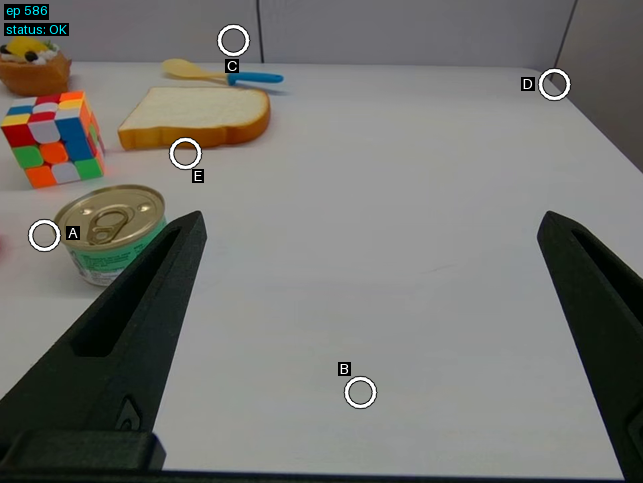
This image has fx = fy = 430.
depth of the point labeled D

Roughly 25.9 inches.

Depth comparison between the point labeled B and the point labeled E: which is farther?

The point labeled E.

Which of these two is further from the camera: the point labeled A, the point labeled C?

The point labeled C.

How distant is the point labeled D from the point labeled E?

Roughly 22.1 inches.

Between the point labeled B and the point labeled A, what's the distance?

Roughly 11.7 inches.

